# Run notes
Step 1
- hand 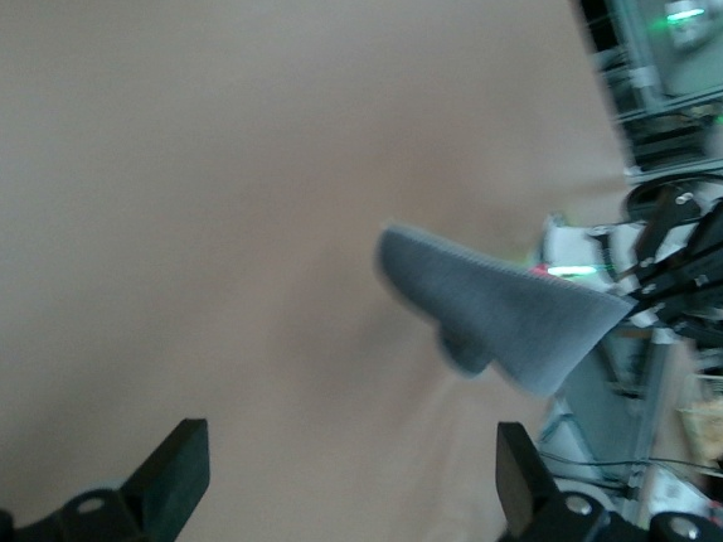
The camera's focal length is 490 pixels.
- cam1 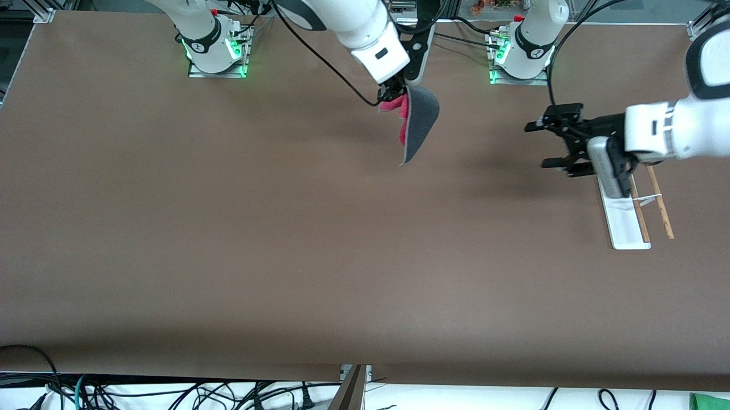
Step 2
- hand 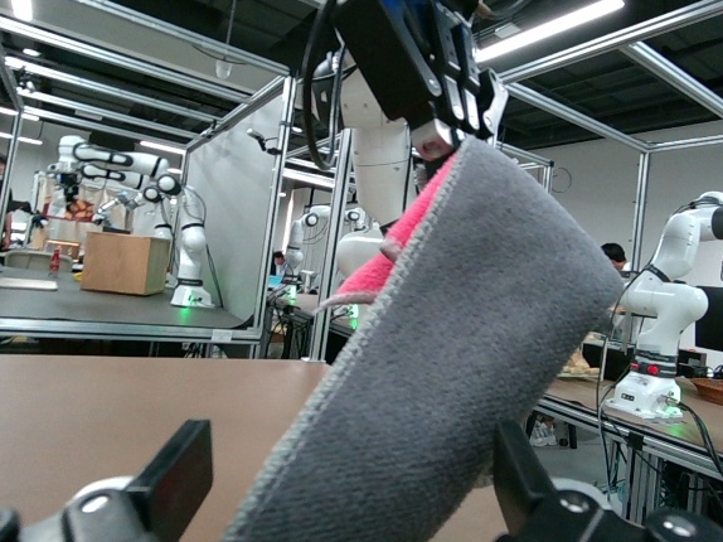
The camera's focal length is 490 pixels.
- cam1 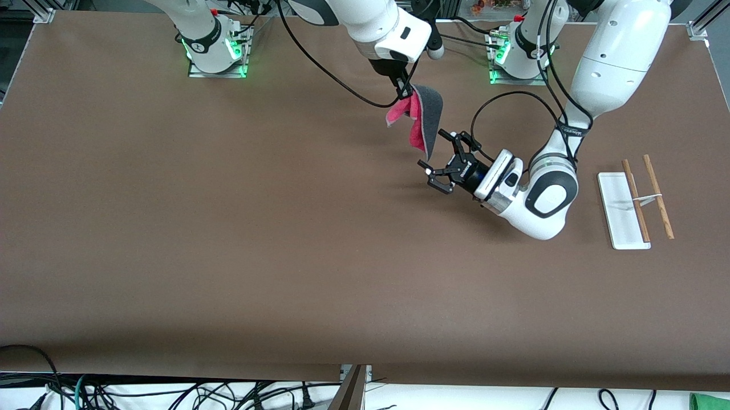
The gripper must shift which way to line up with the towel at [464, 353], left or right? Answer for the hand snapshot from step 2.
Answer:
Right.
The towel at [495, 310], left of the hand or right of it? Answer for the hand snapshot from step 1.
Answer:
Right.
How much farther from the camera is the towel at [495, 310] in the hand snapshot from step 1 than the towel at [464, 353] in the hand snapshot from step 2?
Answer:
25.1cm.
